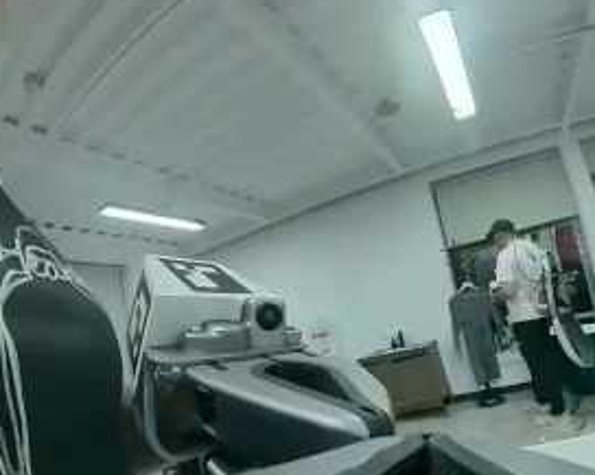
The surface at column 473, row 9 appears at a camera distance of 1.65m.
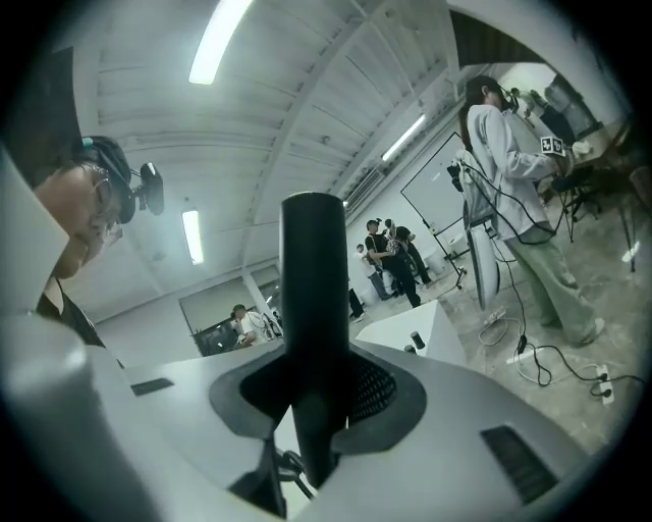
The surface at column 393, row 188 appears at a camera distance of 3.47m.
